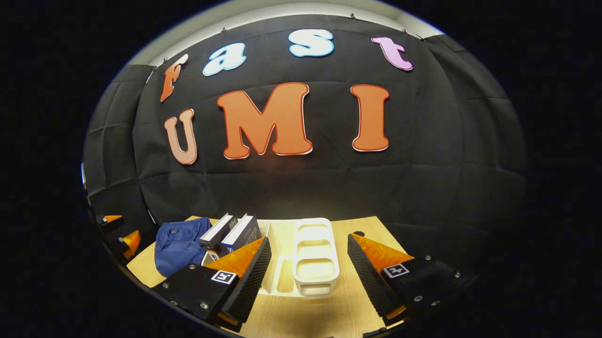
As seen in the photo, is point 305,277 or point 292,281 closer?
point 305,277

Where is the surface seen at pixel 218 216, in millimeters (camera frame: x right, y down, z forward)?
(-452, 265, 699)

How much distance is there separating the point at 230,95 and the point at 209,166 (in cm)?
36.5

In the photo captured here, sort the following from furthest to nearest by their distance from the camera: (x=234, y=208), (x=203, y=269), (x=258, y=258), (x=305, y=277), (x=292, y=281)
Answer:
(x=234, y=208) → (x=292, y=281) → (x=305, y=277) → (x=258, y=258) → (x=203, y=269)

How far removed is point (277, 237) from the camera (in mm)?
447

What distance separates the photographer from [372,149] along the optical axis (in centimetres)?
53.6

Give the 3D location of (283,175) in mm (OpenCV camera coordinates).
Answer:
(-73, 12, 594)

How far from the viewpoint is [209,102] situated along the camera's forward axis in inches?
18.44

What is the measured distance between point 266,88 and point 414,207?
902mm

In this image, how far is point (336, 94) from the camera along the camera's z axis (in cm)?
45.8

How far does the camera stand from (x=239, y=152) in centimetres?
55.3

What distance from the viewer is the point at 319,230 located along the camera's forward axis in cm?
38.6

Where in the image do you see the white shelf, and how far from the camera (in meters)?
[312,260], 0.294 meters

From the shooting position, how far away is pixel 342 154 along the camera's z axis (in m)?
0.551

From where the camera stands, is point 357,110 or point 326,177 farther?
point 326,177

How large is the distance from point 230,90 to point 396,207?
947 mm

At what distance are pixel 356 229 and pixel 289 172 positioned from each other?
1.334 feet

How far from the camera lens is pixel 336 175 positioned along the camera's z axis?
1.922 ft
